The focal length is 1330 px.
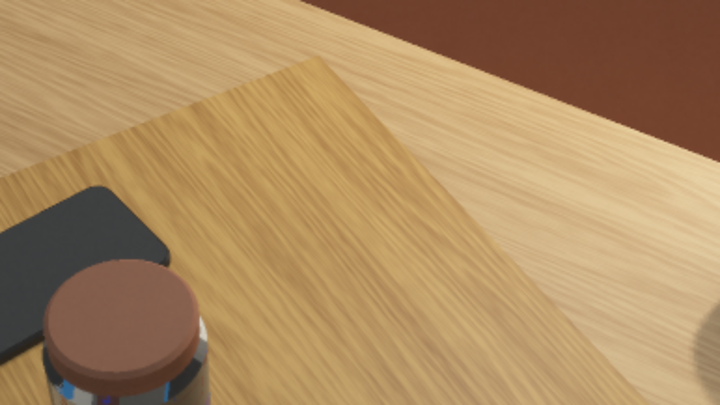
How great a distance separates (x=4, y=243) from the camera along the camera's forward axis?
2.344 ft

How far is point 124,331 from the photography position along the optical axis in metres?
0.51

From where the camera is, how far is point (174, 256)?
28.52 inches

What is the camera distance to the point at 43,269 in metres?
0.70

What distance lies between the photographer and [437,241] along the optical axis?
0.74 metres

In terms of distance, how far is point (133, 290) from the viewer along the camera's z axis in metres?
0.52
